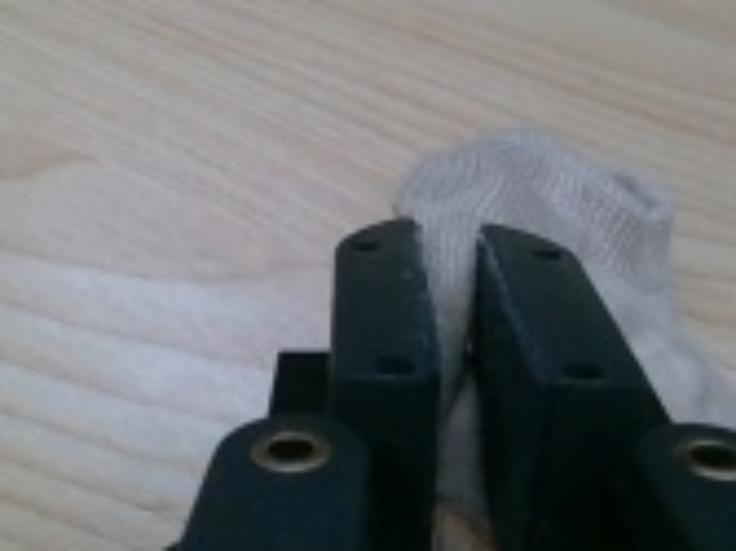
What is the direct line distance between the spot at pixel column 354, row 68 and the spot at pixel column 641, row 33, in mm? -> 68 millimetres
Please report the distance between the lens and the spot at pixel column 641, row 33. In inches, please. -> 8.7 inches
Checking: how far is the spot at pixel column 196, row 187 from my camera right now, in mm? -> 187 millimetres
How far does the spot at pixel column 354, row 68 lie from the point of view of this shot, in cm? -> 20.7 centimetres
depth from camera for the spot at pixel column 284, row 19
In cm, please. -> 21.5 centimetres
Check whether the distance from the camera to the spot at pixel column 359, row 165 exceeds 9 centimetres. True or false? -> true
